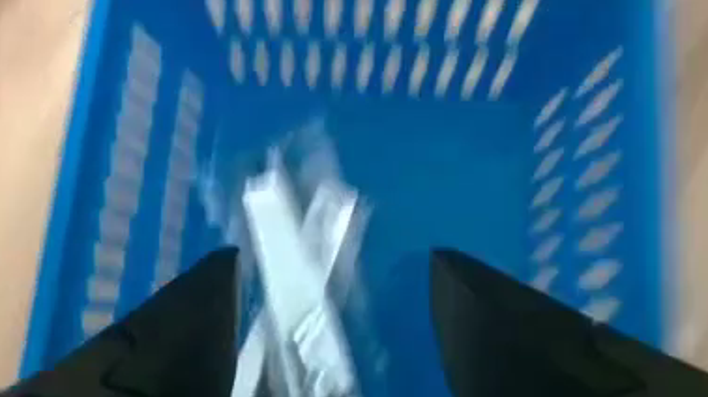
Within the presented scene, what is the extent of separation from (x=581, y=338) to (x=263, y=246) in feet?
0.316

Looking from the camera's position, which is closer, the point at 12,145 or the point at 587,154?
the point at 587,154

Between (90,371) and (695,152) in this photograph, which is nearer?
(90,371)

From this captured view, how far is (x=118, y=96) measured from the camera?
0.414 feet

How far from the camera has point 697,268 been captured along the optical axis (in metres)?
0.163

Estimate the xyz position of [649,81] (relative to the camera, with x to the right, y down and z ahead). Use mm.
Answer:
(52, -21, 114)

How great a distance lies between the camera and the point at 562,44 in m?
0.140

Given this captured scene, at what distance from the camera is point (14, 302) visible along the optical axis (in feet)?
0.547

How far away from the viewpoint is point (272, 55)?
0.514 ft

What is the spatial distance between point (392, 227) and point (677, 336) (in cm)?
7.4

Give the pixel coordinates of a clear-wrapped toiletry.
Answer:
(298, 308)

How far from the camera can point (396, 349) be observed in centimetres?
16.0

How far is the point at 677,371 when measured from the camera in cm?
6.7

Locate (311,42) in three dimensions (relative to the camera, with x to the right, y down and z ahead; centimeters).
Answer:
(-1.1, -3.9, 15.0)

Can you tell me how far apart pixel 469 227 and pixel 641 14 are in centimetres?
6.7

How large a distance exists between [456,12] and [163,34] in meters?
0.067

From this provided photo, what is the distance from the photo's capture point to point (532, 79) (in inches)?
6.24

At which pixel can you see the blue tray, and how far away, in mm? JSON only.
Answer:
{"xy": [148, 169], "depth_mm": 139}

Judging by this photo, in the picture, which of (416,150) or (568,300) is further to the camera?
(416,150)
